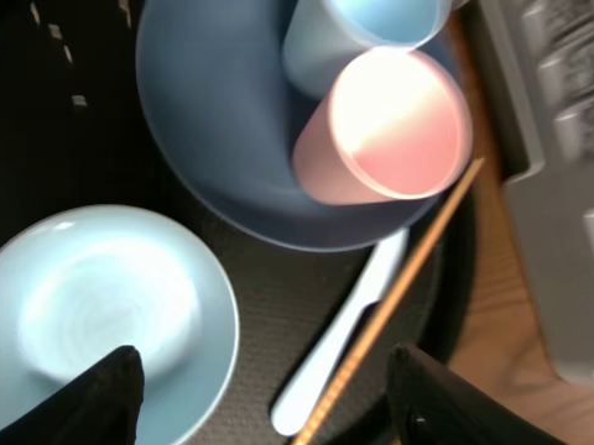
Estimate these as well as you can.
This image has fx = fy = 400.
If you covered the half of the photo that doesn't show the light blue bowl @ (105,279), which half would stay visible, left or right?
Left
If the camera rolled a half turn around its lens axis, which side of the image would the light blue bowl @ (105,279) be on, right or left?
Right
